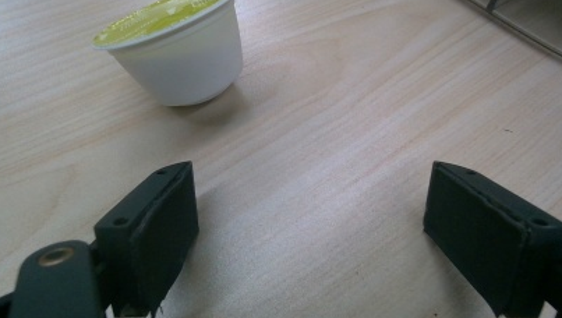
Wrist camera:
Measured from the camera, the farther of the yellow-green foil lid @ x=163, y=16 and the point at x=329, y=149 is the point at x=329, y=149.
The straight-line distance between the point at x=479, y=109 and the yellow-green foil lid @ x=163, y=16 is 132 millimetres.
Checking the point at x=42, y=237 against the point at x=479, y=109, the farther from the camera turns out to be the point at x=479, y=109.
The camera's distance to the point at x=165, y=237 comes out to 74 millimetres.
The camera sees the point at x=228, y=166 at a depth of 119 millimetres.
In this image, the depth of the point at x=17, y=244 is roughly 104 millimetres.
